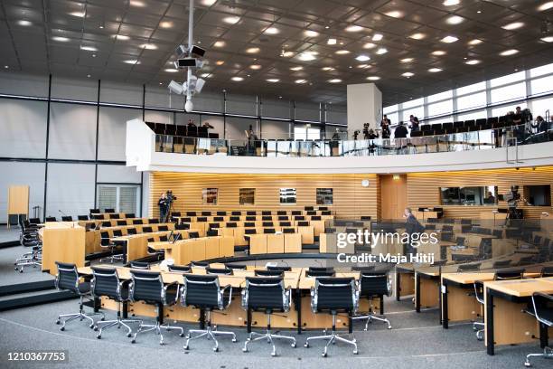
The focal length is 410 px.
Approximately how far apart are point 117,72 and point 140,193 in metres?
6.09

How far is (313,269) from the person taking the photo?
7.14 m

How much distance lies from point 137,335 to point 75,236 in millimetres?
4210

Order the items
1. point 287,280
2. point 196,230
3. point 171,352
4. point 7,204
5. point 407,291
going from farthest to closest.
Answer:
point 7,204, point 196,230, point 407,291, point 287,280, point 171,352

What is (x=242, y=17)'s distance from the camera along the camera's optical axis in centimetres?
1309

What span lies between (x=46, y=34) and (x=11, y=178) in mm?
7531

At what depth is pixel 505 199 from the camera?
57.7 ft

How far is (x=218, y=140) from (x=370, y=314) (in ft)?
41.1

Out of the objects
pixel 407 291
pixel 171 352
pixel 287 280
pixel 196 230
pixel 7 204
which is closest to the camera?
pixel 171 352

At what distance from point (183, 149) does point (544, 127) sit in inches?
525

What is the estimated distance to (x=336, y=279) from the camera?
5.59 meters

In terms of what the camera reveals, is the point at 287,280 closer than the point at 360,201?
Yes

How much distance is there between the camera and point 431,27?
13797 mm

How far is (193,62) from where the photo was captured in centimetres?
1017

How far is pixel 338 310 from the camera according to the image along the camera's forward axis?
5637mm

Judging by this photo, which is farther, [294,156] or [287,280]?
[294,156]

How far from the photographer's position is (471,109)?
2191 cm

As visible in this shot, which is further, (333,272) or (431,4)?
(431,4)

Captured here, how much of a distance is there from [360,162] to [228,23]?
822cm

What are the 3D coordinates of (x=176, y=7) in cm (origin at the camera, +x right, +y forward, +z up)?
(-302, 1240, 534)

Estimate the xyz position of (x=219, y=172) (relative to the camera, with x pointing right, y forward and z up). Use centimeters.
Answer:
(-249, 1781, 53)

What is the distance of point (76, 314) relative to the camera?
6625 mm

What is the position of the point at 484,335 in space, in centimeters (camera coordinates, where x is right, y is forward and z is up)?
(291, 573, -210)
